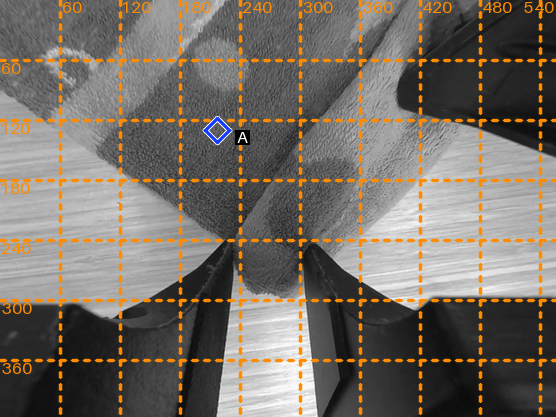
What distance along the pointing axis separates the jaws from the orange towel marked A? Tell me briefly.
0.026 m from the fingertips.
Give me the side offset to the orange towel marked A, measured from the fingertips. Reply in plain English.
Roughly 0.020 m to the left for the orange towel marked A.
